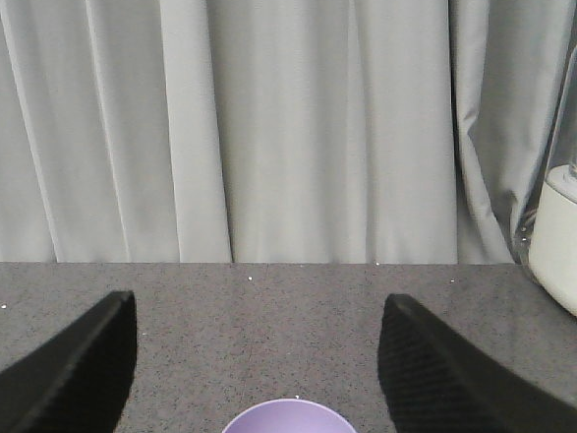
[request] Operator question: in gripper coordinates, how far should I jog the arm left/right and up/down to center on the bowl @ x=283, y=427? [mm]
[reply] Right 23 millimeters and down 309 millimeters.
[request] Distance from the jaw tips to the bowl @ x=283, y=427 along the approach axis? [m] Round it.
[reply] 0.27 meters.
